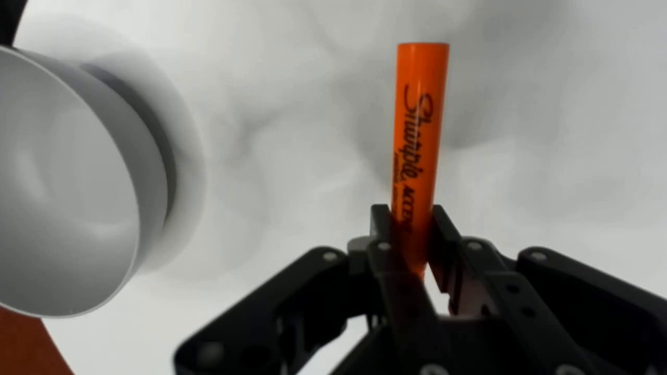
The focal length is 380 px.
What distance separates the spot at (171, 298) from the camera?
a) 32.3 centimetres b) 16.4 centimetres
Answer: a
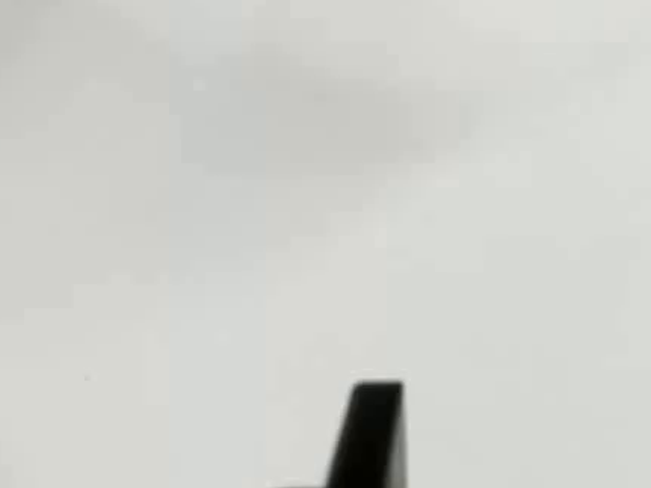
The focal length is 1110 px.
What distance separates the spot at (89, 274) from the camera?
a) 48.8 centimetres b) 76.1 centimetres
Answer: a
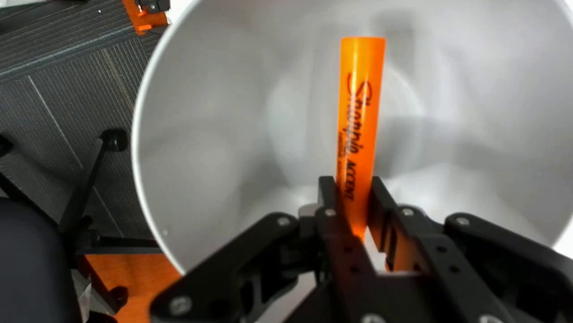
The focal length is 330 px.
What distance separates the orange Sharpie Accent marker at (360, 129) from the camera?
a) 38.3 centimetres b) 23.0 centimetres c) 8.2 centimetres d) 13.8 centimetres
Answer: d
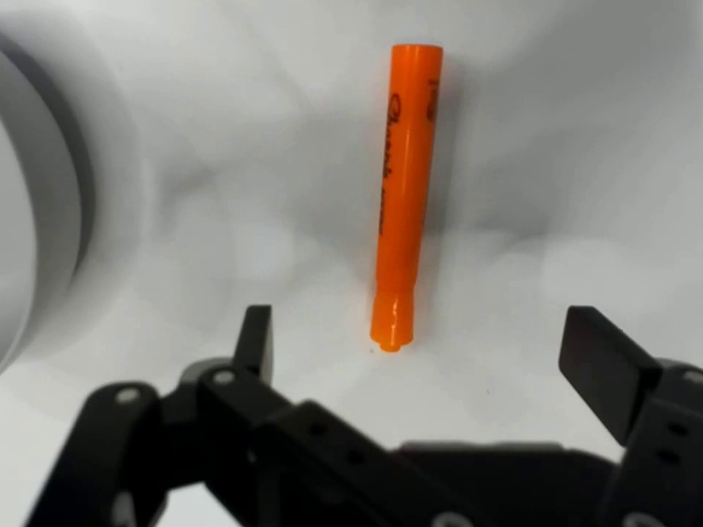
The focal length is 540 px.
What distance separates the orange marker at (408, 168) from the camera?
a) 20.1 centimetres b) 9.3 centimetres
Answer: a
